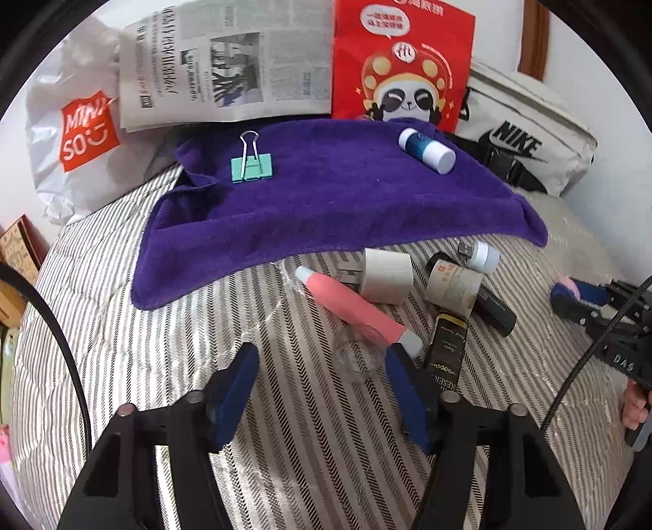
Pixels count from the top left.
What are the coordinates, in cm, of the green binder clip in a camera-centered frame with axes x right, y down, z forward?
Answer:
-7.1, -11.6, 22.8
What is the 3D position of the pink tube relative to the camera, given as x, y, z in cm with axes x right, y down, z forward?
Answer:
1.6, 1.3, 13.9
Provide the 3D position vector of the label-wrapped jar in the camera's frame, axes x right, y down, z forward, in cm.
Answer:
7.6, 0.2, 13.1
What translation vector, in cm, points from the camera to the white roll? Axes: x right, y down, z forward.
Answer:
3.5, -0.2, 13.6
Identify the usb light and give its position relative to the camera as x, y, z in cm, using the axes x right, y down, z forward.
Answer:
12.2, -2.0, 16.0
